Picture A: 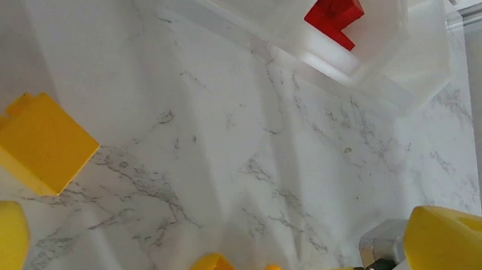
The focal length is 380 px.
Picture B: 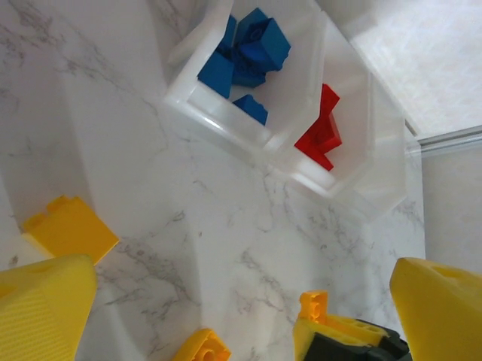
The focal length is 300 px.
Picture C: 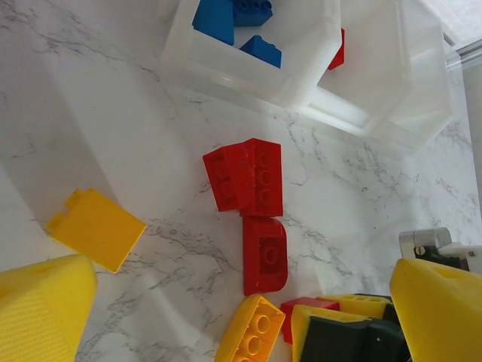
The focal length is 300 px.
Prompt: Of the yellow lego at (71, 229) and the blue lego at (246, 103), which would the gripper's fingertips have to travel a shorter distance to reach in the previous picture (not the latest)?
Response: yellow lego

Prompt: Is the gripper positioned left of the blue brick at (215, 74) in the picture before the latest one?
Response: no

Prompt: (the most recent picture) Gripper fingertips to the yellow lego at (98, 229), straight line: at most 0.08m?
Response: no

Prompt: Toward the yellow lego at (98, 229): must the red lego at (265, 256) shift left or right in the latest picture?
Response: left

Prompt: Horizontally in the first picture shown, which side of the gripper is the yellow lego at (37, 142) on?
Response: left

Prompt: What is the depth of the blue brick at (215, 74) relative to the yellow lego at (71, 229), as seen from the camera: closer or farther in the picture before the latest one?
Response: farther

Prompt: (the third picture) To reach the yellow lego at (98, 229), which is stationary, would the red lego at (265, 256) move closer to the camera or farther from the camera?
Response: closer

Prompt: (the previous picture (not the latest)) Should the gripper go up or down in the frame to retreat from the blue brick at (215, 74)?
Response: down

